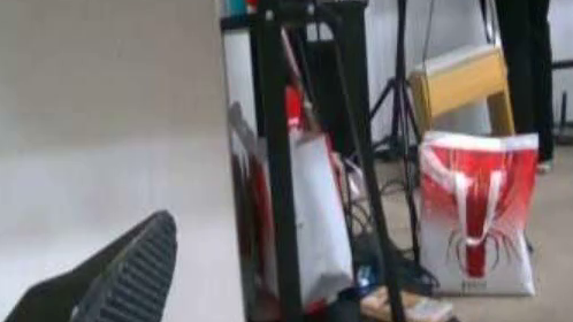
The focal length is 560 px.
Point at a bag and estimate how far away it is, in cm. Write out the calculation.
Location: (476, 179)
Edge pixels: (422, 212), (527, 215)
Span in the image = sqrt((527 - 422)**2 + (215 - 212)**2) = 105 px
Physical span ~ 25.4 cm
Distance = focal length * physical span / span in the image = 560 * 25.4 / 105 = 135.5 cm
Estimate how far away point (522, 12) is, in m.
2.272
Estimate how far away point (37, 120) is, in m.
0.786
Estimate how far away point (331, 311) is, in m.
1.207
